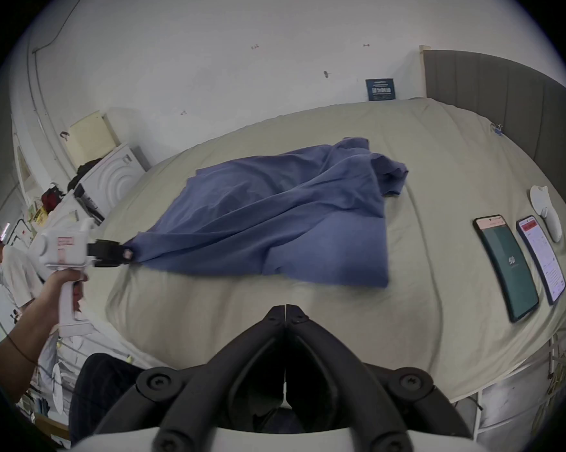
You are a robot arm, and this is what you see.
- camera-to-spot at (x=322, y=271) distance: 8 inches.
- the spot at (x=330, y=221) camera depth: 9 inches.
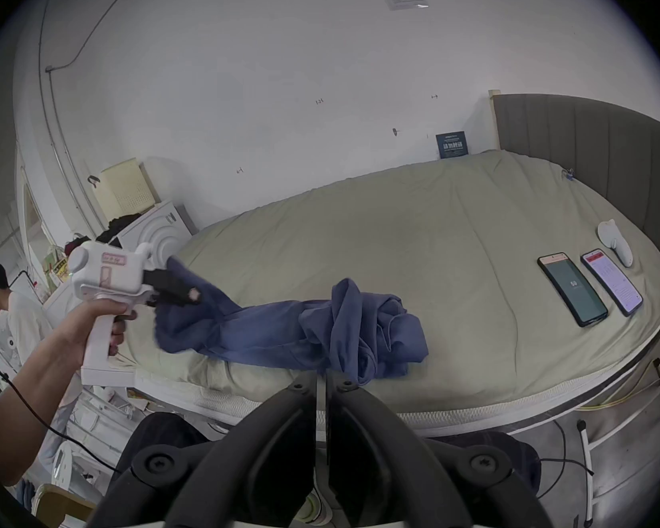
- camera-to-spot at (x=138, y=155) distance: 51 inches.
- the spot at (x=176, y=371) camera depth: 15 inches.
